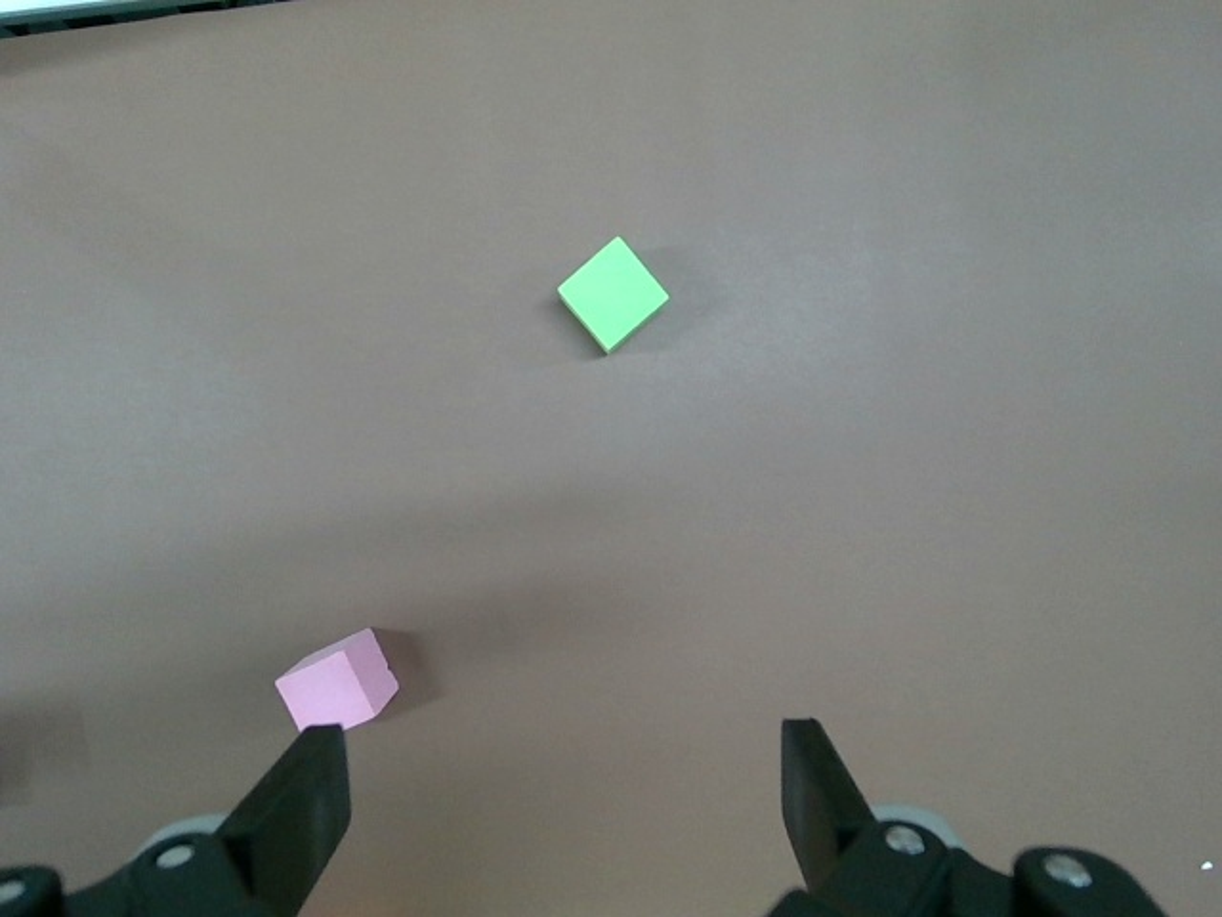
Which of the green block seen at (613,295) or the small matte purple foam cube seen at (340,682) would come nearer the other if slid leftward in the camera's view?
Answer: The green block
Is a leftward sweep from the image centre the one that risks meeting the small matte purple foam cube seen at (340,682)?
Answer: Yes
Which of the small matte purple foam cube seen at (340,682) or the green block seen at (613,295) survives longer if the picture is cropped downward from its top?
Answer: The small matte purple foam cube
